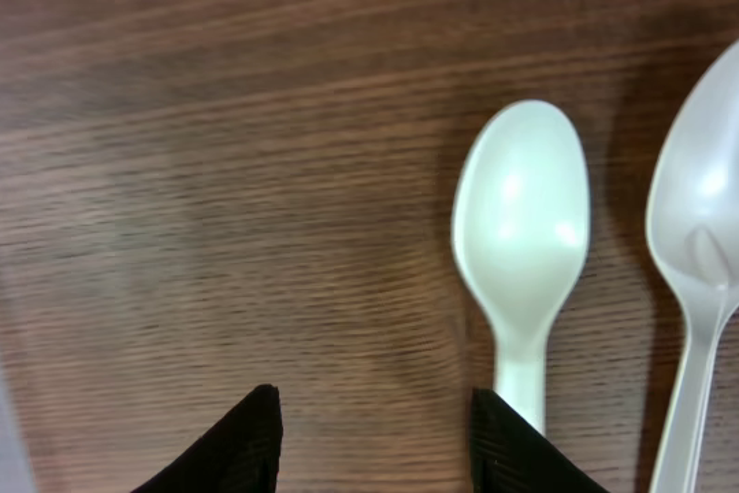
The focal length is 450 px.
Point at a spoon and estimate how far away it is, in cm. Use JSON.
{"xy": [522, 206], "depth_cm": 10.9}
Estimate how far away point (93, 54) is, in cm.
12.1
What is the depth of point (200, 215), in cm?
12.5
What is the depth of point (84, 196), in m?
0.127
